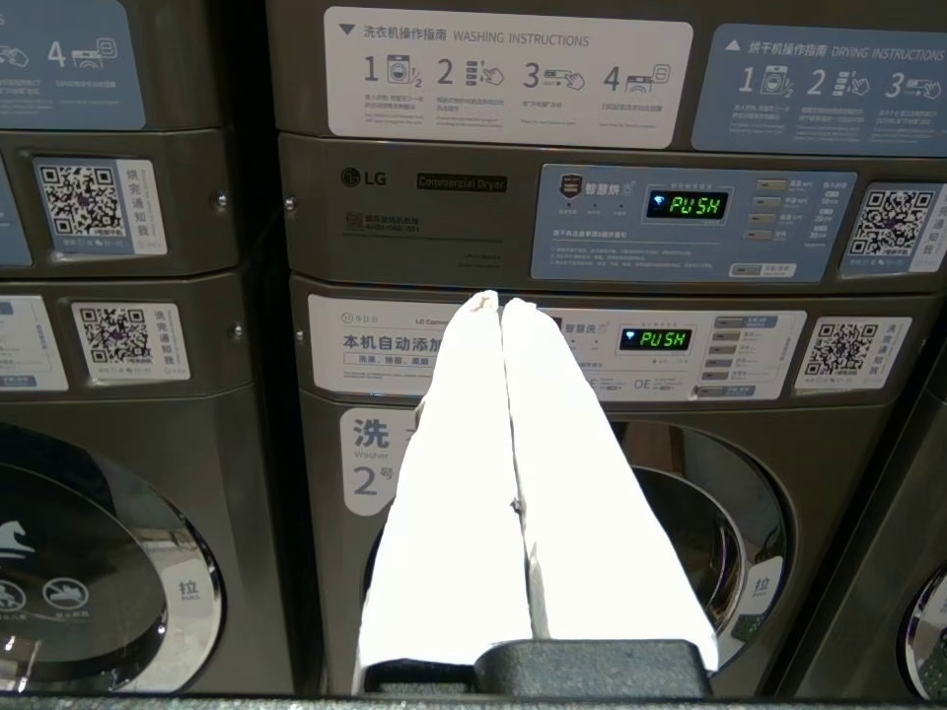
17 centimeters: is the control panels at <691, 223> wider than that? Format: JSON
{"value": false}
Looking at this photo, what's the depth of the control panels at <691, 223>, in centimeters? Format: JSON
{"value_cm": 57.2}
